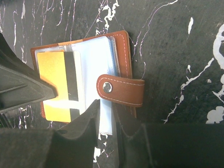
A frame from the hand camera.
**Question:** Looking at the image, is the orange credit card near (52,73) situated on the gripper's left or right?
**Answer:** left

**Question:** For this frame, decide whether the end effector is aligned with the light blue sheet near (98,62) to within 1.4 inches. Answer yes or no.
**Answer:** yes

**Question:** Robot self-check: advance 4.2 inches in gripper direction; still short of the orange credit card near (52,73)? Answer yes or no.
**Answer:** no

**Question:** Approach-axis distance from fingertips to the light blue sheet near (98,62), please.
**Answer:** 1.0 inches

